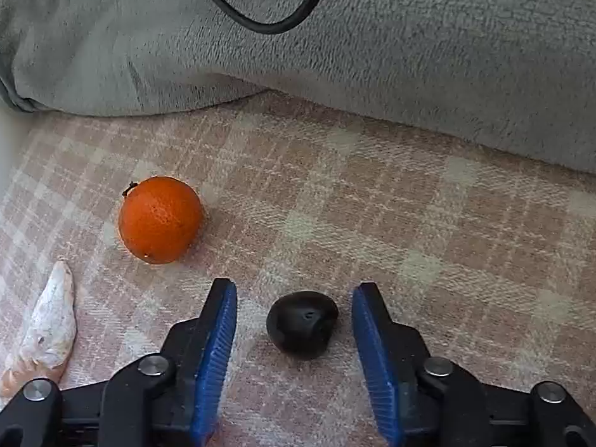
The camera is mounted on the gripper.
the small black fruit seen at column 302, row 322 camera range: 4.6 in.
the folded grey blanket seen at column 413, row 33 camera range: 4.0 in.
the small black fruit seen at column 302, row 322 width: 0.9 in.
